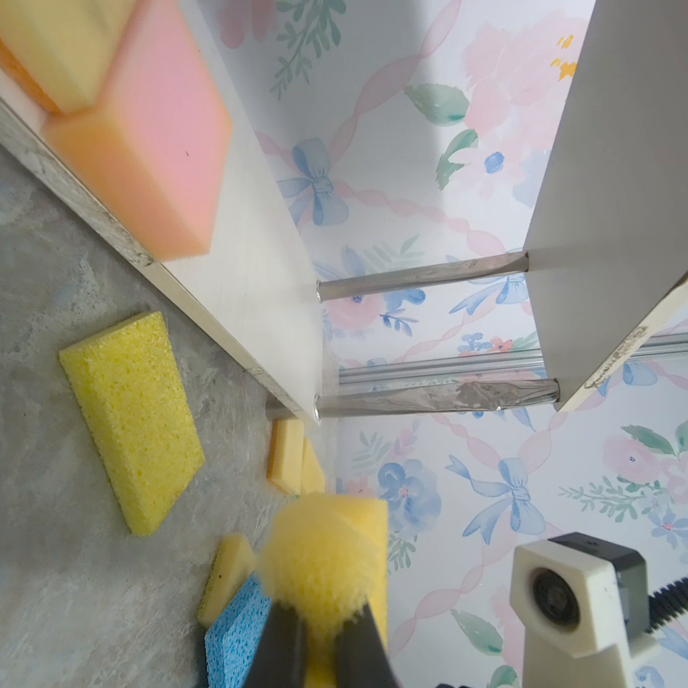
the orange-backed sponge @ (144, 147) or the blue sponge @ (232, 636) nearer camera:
orange-backed sponge
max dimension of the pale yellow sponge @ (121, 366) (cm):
12.1
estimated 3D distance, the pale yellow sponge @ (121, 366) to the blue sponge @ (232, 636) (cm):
20.9
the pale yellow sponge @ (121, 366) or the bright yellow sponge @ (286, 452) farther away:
bright yellow sponge
